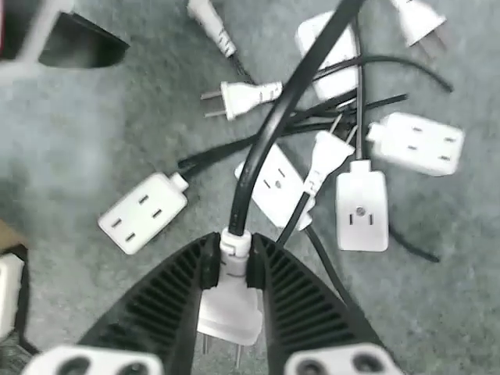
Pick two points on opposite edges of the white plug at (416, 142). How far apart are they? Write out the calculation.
Physical size ≈ 5.7 cm
Edge pixels: (370, 128), (459, 156)
Apparent size = √((459 - 370)² + (156 - 128)²) = 93 px
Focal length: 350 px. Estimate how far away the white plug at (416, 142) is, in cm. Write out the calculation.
Distance = focal length × physical size / apparent size = 350 × 5.7 / 93 = 21.5 cm
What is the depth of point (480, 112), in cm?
24.2
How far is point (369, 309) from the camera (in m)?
0.24
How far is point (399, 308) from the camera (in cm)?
24.4
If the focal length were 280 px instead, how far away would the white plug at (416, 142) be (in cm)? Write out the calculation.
Distance = focal length × physical size / apparent size = 280 × 5.7 / 93 = 17.2 cm
